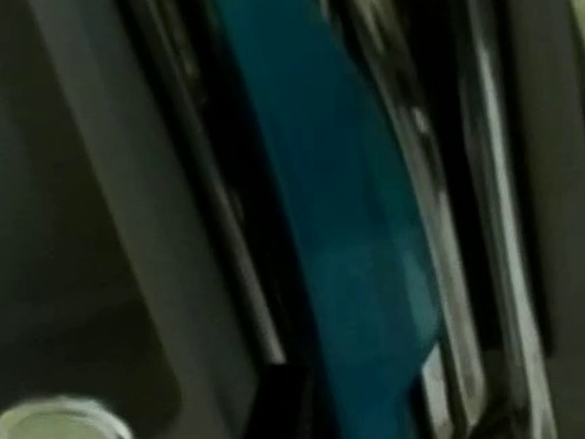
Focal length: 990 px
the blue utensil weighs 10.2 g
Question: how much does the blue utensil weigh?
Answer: 10.2 g

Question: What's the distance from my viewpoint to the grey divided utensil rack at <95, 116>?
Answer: It's roughly 0.141 m from the lens.

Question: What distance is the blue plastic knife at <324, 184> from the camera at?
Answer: 0.160 m.

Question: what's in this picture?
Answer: it's a dim, blurry close-up of a blue, blade-shaped plastic utensil lying among shiny metal ones in a grey tray, with a pale round thing in the bottom left corner.

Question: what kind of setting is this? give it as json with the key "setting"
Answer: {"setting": "grey divided utensil tray"}

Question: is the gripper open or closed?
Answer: can't tell, the gripper's fingers aren't clearly visible here.

